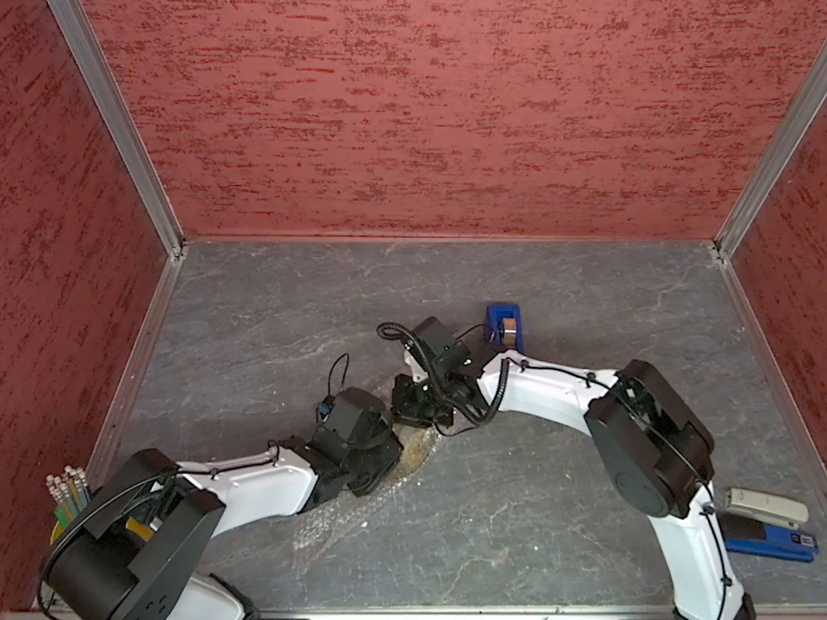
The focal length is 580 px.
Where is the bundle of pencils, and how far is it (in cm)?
(70, 490), 71.8 cm
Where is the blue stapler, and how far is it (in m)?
(779, 542), 0.819 m
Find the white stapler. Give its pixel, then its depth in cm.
(781, 511), 84.3 cm
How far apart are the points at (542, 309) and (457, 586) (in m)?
0.53
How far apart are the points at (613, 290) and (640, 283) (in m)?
0.06
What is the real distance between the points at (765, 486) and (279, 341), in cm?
84.6
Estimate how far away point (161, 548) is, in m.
0.45
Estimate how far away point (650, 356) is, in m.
1.05
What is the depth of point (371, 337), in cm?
108.6
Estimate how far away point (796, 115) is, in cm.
100.6
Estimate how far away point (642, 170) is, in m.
1.12
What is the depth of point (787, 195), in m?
1.08
